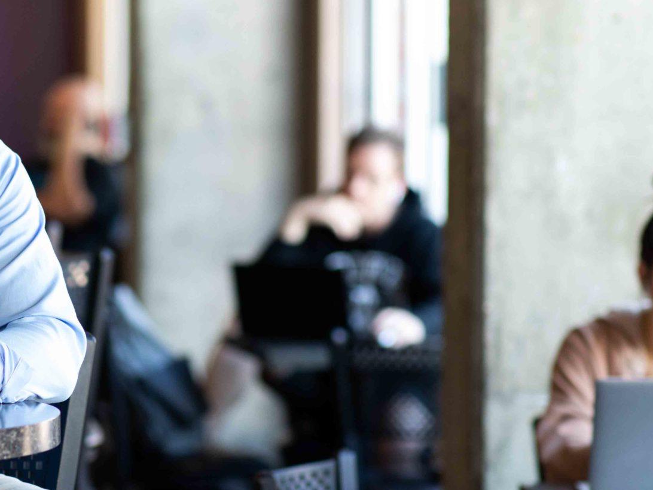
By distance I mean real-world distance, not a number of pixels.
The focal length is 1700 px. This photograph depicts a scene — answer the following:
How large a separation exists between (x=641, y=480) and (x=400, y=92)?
3.82m

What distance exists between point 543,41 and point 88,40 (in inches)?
353

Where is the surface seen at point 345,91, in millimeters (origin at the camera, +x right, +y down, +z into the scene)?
(72, -607, 6786)

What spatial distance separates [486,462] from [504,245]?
42 cm

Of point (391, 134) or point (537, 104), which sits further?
point (391, 134)

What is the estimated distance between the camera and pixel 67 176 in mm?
6663

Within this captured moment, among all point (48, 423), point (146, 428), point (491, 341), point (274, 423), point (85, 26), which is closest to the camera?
point (48, 423)

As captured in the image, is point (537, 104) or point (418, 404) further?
point (418, 404)

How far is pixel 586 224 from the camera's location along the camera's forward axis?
3.35 m

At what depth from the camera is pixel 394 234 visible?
17.2 ft

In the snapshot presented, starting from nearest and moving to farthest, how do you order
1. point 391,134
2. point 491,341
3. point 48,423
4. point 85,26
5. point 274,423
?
point 48,423
point 491,341
point 391,134
point 274,423
point 85,26

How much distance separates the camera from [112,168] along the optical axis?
283 inches

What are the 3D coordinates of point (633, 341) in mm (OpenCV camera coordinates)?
(542, 173, 3075)

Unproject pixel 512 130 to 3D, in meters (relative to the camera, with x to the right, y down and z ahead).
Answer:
(0.35, -0.22, 3.29)

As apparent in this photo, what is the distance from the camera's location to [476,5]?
3318mm

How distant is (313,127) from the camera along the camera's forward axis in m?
6.81

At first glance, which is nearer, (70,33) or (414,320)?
(414,320)

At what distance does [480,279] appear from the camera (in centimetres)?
331

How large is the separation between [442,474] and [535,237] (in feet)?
1.94

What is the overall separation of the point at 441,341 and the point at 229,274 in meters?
2.76

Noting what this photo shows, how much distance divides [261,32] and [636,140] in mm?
3618

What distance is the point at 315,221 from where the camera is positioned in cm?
532

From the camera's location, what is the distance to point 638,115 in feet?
11.0
